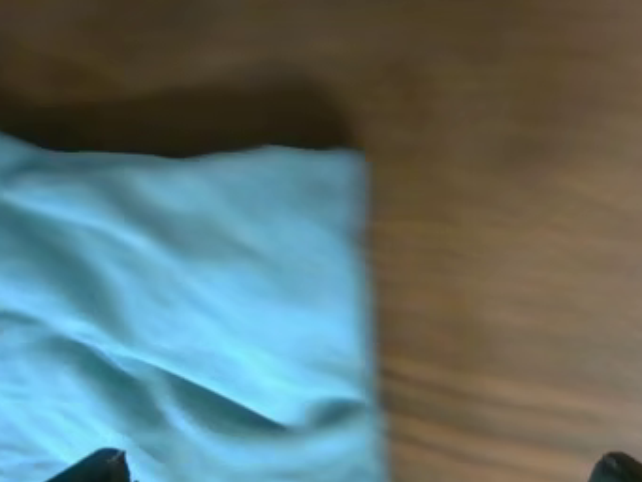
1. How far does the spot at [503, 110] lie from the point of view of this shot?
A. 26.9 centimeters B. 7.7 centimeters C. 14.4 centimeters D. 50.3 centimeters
C
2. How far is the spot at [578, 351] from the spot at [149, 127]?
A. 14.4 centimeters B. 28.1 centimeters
A
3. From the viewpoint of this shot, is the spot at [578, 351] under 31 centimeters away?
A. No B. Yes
B
